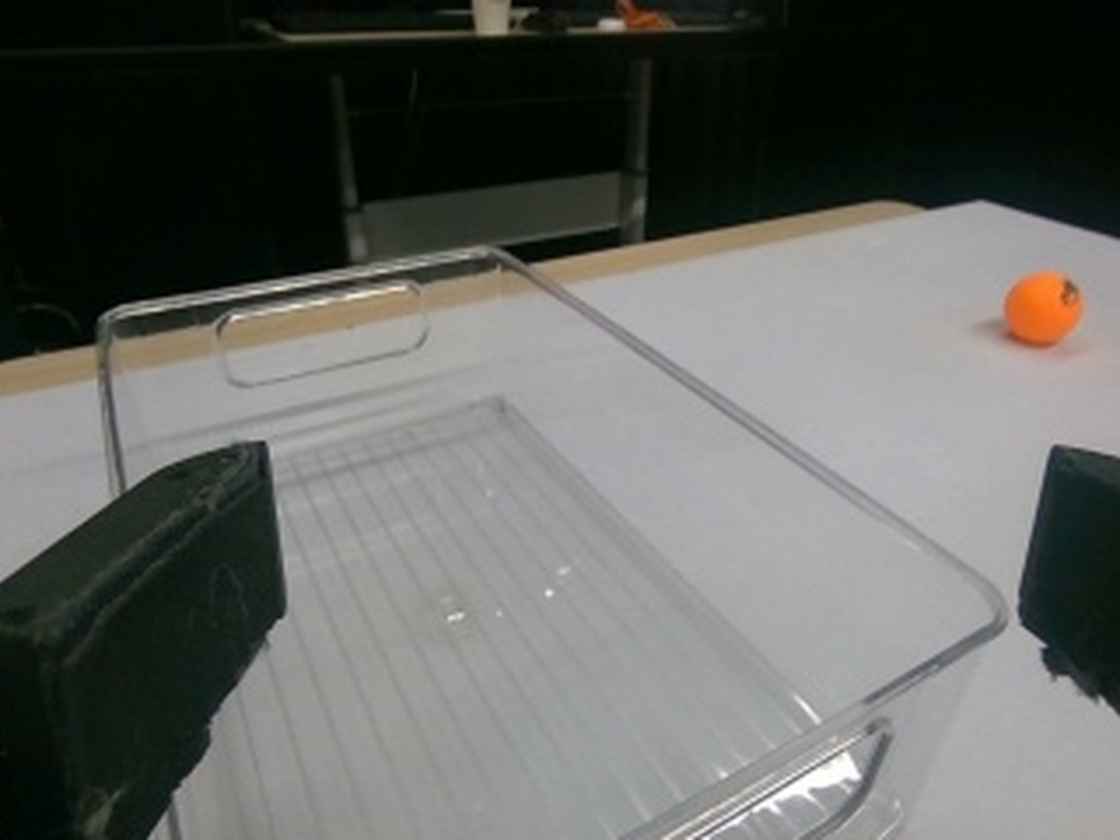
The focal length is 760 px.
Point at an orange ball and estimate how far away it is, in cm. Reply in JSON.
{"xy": [1044, 302], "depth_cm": 42.9}
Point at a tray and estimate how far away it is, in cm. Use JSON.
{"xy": [624, 638], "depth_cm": 24.9}
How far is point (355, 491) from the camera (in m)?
0.314
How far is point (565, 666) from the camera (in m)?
0.239
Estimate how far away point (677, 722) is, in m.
0.222
